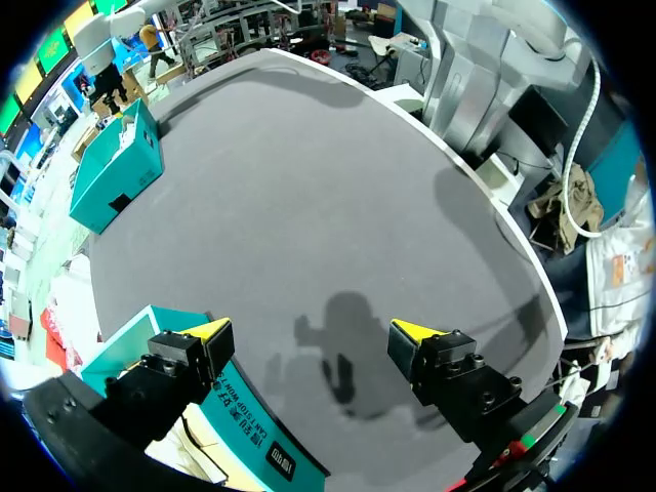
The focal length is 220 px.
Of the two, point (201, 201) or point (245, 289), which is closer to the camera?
point (245, 289)

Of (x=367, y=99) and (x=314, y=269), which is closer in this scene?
(x=314, y=269)

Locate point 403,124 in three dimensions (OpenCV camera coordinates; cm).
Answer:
(21.4, -30.6, 46.5)

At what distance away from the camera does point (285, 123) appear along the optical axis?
18.69 inches

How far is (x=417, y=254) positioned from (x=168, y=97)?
44.61 inches

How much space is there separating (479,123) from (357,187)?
618mm

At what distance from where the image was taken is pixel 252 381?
0.28m

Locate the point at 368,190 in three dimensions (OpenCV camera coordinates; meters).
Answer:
(0.092, -0.102, 0.394)

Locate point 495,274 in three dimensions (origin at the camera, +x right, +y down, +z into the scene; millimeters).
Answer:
(351, 60, 324)

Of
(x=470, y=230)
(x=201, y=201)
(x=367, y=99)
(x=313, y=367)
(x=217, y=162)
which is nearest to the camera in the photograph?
(x=313, y=367)

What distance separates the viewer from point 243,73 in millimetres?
623

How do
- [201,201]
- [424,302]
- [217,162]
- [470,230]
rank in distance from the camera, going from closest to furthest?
1. [424,302]
2. [470,230]
3. [201,201]
4. [217,162]

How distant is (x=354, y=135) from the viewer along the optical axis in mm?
449

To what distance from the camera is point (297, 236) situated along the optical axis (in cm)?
36.8

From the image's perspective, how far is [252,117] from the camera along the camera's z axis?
49.4cm

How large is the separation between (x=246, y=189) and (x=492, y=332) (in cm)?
56.1

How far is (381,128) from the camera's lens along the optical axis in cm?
45.8

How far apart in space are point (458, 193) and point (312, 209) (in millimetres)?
317

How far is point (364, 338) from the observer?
305mm

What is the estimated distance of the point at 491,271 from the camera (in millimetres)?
327

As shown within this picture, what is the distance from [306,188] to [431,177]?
26.3 centimetres

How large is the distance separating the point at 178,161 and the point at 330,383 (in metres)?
0.61

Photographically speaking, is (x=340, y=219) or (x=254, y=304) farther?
(x=340, y=219)
